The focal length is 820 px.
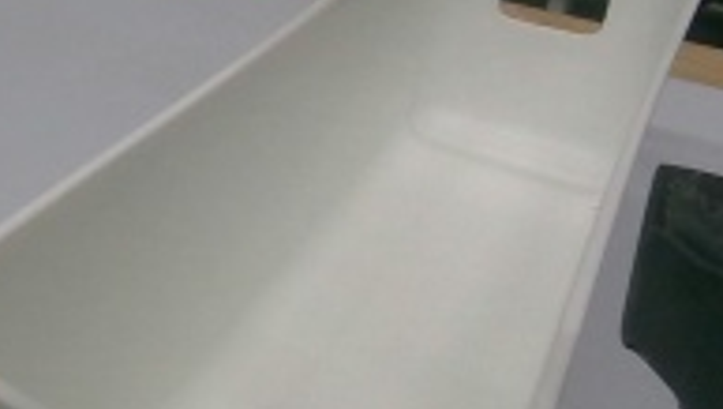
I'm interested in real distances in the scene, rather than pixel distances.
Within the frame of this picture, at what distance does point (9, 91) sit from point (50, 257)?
9.41 inches

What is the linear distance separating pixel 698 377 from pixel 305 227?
202 millimetres

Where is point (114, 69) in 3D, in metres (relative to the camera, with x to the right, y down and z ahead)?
(-0.124, -0.068, 0.392)

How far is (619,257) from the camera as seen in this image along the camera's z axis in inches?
12.66

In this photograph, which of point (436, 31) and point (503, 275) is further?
point (436, 31)

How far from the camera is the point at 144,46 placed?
415 millimetres

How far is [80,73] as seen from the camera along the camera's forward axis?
386mm

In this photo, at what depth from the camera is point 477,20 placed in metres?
0.347

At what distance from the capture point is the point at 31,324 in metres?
0.161

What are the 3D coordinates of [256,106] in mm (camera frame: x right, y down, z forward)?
(-29, -27, 222)

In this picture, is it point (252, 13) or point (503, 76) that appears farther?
point (252, 13)

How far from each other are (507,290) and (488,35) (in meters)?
0.114

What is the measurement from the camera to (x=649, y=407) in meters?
0.266

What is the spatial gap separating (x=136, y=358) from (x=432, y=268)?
123 mm

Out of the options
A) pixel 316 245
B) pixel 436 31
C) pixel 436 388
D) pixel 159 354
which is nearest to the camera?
pixel 159 354

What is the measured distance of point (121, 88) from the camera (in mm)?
377

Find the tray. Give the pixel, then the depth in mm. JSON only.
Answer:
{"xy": [162, 200], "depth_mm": 192}

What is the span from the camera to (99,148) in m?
0.334
